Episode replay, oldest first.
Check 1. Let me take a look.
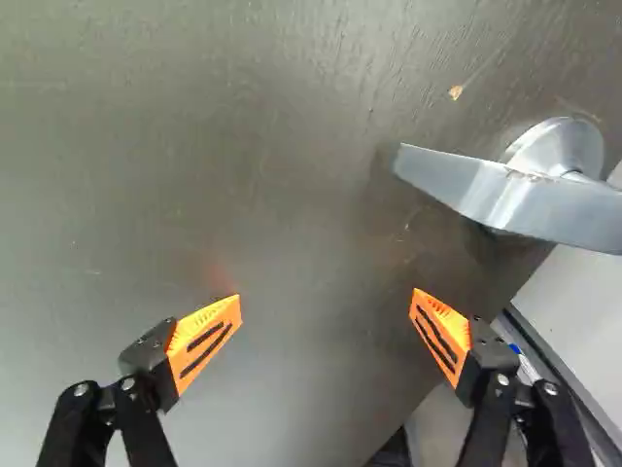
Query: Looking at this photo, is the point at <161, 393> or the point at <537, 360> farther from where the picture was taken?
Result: The point at <537, 360>
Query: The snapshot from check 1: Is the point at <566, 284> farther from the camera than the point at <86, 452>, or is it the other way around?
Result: The point at <566, 284>
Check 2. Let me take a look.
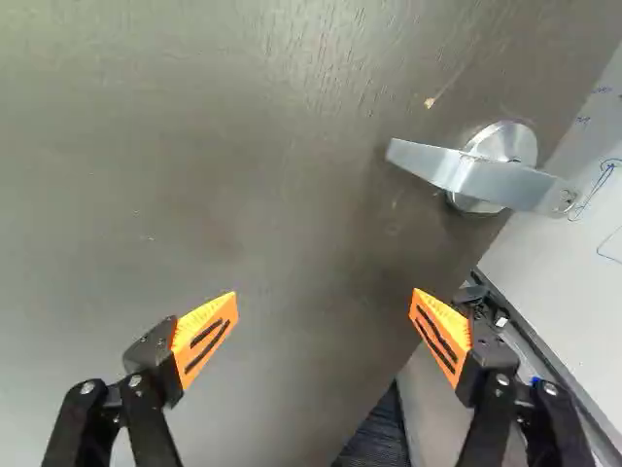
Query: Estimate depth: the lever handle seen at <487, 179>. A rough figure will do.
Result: About 13 cm
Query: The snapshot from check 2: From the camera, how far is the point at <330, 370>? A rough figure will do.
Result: About 31 cm
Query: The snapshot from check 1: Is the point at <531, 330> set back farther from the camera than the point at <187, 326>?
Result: Yes
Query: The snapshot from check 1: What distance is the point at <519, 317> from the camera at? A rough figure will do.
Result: About 55 cm
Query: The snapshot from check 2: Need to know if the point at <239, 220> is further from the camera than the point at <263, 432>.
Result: No
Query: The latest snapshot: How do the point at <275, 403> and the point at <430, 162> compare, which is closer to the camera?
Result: The point at <430, 162>
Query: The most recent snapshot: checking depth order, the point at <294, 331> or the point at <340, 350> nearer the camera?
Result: The point at <294, 331>
